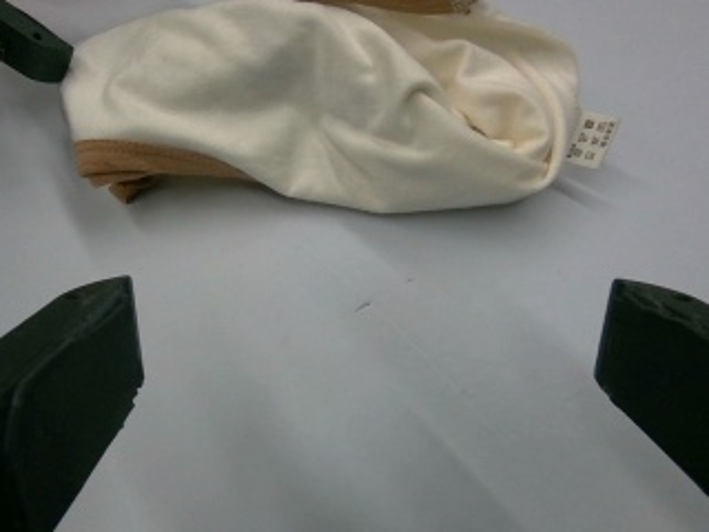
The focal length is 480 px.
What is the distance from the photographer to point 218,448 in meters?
0.136

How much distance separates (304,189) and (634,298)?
0.127 metres

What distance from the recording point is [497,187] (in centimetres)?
16.7

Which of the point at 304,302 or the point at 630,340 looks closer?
the point at 630,340

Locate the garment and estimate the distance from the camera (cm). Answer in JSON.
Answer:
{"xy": [322, 109], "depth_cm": 17.1}

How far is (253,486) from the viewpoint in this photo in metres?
0.130

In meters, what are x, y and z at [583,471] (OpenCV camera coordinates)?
(0.061, 0.055, 0.131)

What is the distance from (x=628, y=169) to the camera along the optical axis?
7.99 inches

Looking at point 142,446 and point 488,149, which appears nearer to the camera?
point 142,446

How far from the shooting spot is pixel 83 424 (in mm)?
68

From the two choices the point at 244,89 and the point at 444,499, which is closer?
the point at 444,499

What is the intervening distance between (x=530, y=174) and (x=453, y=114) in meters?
0.032

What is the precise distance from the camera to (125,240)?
18.6cm

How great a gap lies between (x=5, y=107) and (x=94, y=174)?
5.12 inches

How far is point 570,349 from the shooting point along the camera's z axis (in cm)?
15.3

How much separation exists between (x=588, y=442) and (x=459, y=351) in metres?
0.042

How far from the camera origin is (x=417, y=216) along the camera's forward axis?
19.0cm

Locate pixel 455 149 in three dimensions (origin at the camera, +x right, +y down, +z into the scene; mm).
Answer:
(33, -38, 159)
